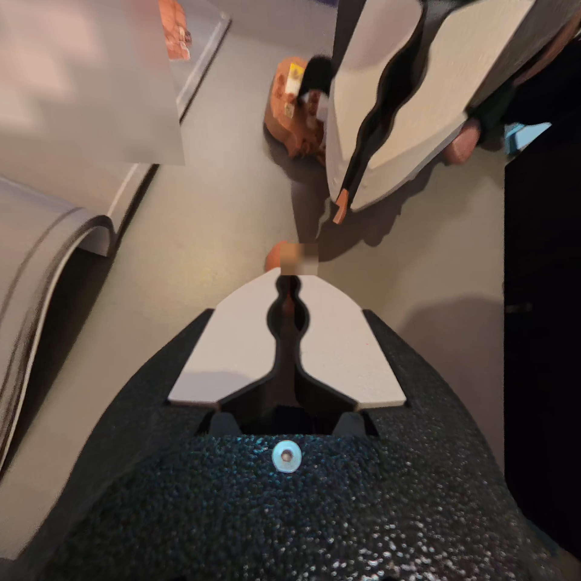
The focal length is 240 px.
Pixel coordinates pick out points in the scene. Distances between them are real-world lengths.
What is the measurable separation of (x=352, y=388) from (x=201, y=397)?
40 millimetres

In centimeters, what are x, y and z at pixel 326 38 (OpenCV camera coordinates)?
(3.2, -21.8, 21.1)

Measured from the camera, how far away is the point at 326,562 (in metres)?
0.037

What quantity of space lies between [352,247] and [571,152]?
226mm

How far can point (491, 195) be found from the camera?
25.4cm

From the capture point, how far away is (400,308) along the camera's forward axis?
18.7 centimetres

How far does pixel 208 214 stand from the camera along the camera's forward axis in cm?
14.9

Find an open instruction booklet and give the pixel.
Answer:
[47,235]

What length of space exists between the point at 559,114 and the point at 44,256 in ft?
1.454

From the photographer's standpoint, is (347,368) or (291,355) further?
(291,355)

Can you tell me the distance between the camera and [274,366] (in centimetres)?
7.2

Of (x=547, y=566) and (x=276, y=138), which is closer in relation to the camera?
(x=547, y=566)

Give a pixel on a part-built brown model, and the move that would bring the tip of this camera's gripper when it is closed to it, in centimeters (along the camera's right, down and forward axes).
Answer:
[289,106], offset (0.0, -10.8, 1.5)

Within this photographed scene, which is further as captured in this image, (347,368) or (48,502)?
(48,502)

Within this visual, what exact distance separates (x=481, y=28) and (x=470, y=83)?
0.065 feet

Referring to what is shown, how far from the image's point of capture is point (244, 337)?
0.082 metres

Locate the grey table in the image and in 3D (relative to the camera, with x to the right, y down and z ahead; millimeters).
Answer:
[204, 251], at (-51, -23, 144)

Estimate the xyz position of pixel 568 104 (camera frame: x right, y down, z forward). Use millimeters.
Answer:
(281, -188, 247)

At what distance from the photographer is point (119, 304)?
0.125 m

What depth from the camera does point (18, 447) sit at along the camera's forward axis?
103mm

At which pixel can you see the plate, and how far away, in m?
(341, 209), 0.124 m
